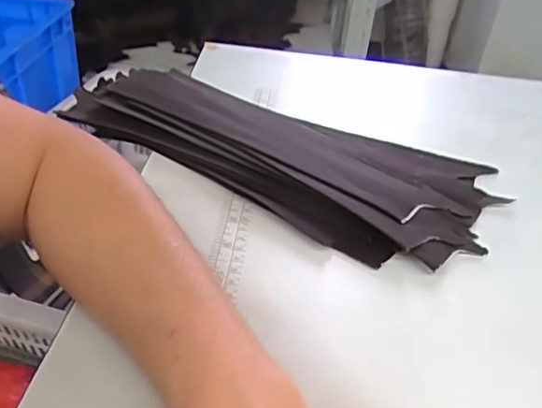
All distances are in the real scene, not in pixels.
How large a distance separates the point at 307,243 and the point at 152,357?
0.462ft

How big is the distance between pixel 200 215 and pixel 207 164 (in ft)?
0.136

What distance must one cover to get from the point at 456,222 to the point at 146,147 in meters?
0.237

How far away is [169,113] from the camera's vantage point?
17.00 inches

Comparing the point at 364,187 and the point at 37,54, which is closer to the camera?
the point at 364,187

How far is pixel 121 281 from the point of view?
0.256m

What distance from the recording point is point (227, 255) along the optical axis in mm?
342

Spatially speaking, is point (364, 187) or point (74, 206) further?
point (364, 187)

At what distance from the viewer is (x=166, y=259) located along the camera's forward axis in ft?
0.862

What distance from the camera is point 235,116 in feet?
1.445

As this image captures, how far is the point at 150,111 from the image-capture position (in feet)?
1.428

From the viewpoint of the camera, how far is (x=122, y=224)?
0.276m

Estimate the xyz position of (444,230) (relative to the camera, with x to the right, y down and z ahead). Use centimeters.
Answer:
(11.7, 1.8, 36.6)

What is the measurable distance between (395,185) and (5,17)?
741mm

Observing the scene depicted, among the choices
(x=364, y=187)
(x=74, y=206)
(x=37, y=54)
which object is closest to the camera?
(x=74, y=206)

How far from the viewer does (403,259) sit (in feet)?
1.128

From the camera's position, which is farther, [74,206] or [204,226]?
[204,226]

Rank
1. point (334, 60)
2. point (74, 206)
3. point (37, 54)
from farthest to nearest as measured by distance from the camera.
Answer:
point (37, 54)
point (334, 60)
point (74, 206)

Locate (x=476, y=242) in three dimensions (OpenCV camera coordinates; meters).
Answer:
(0.140, 0.026, 0.370)

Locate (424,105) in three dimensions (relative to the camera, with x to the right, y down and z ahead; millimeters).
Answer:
(198, -127, 700)

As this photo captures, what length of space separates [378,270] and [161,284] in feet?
0.490

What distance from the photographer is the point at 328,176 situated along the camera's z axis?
0.380 m

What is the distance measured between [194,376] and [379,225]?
0.172 metres
